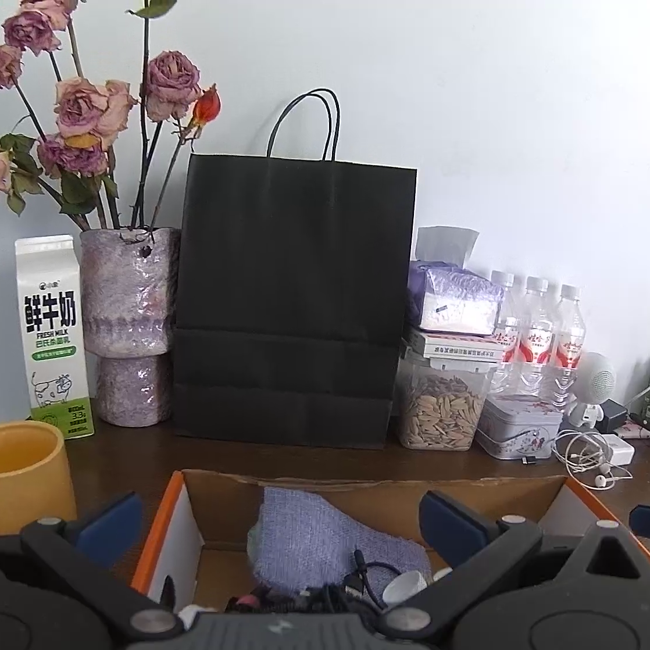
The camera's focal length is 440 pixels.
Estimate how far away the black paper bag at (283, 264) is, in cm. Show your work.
Real span: about 24.7 cm
Edges: (180, 256), (406, 275)
Apparent span = sqrt((406 - 180)^2 + (275 - 256)^2) = 227 px
Distance from the camera = focal length * real span / apparent span = 440 * 24.7 / 227 = 47.9 cm
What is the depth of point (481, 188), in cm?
51.4
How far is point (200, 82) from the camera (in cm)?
47.2
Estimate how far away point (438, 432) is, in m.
0.50
